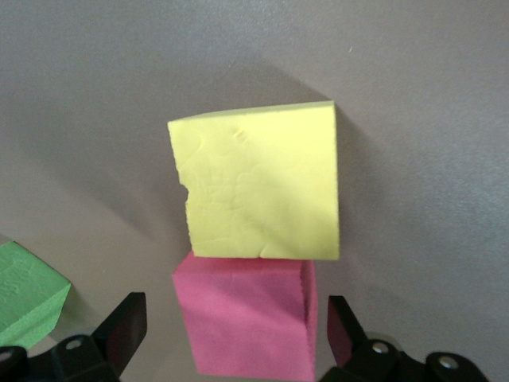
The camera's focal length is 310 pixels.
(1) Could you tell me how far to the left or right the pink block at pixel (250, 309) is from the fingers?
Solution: Right 0.007 meters.
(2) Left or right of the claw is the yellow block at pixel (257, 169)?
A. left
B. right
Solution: B
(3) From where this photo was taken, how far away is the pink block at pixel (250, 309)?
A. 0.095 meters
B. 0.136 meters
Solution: B
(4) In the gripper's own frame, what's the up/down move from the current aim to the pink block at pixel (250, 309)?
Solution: Up 0.013 meters.
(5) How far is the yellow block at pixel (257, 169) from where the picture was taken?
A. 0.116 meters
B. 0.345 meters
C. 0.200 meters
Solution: A
